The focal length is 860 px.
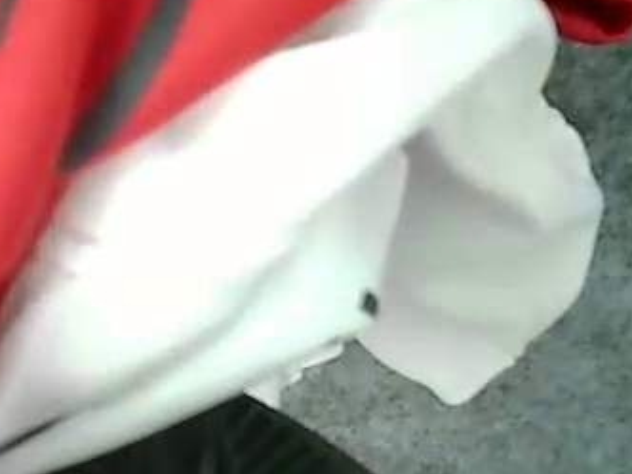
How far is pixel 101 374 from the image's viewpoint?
85 millimetres

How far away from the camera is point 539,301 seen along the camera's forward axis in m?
0.140

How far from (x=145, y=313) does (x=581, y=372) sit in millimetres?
141

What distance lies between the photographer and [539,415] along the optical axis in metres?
0.202

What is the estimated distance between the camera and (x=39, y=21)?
7.4cm

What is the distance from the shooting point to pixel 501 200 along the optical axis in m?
0.120

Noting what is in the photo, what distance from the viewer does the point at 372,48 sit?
0.087m

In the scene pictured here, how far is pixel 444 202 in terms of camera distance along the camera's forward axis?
119 millimetres

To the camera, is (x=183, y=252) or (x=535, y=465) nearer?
(x=183, y=252)

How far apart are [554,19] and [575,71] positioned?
0.150 ft

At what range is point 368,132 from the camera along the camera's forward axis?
86 millimetres

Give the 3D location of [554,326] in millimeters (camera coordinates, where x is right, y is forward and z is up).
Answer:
(53, 196, -20)

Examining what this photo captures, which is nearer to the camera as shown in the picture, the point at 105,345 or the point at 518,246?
the point at 105,345

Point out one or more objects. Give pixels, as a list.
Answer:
- white shirt [396, 210]

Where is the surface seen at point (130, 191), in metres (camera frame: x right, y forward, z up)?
(-0.018, 0.084, 0.005)

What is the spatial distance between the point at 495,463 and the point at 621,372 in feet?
0.115

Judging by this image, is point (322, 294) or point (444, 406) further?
point (444, 406)

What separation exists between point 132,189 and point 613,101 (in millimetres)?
129
